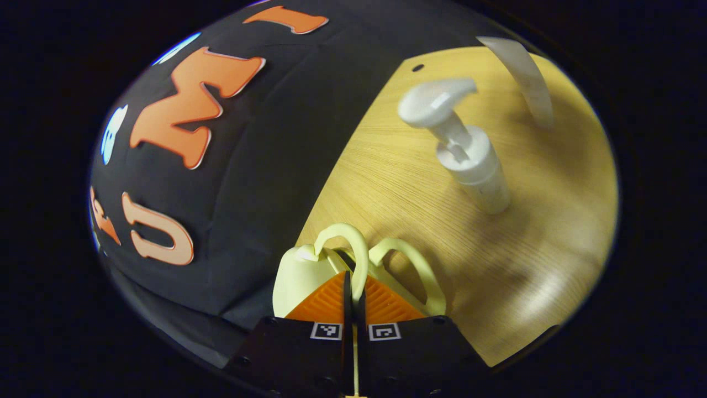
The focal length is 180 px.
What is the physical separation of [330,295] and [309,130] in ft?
1.63

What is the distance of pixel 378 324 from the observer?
0.06 meters

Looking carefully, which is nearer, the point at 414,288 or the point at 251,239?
the point at 414,288

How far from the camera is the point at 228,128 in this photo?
340 mm

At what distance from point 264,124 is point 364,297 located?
0.50m

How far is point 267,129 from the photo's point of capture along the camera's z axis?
1.340 feet

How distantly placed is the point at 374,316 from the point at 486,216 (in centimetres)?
18.2

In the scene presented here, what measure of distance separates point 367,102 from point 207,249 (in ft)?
2.41

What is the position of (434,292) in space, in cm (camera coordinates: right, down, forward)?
(8.6, 10.7, 15.1)

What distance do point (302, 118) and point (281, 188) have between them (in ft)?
0.81

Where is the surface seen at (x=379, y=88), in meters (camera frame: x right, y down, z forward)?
(0.082, -0.406, 0.439)

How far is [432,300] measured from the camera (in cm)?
14.9

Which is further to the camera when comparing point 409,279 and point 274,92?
point 274,92

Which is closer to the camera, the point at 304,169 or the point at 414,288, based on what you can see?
the point at 414,288

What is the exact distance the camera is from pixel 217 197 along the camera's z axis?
39.3 cm

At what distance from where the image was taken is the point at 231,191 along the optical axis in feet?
1.36

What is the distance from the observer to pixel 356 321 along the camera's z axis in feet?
0.24

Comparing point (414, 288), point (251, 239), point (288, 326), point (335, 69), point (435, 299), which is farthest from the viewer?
point (251, 239)

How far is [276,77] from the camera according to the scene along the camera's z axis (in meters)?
0.31

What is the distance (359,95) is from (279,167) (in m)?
0.34

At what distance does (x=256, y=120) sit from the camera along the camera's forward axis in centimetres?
37.8

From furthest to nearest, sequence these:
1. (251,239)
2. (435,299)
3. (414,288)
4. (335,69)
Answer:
(251,239) > (335,69) > (414,288) > (435,299)

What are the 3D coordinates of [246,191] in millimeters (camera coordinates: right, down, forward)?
(-310, -37, 443)
